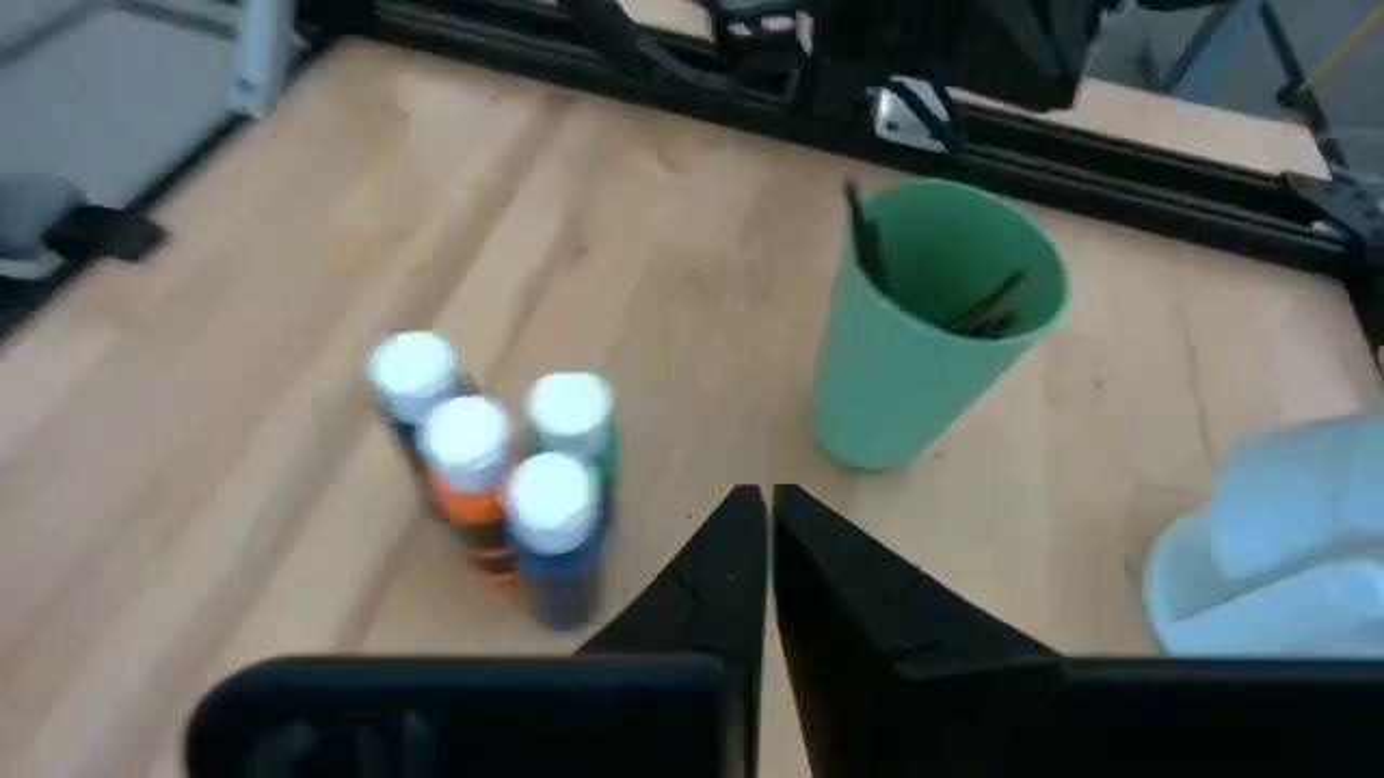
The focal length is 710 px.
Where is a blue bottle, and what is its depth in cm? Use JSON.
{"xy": [554, 532], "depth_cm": 21.8}
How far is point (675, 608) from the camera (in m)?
0.067
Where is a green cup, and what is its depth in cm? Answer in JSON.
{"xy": [905, 370], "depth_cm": 26.3}
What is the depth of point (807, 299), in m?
0.407
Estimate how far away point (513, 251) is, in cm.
40.8
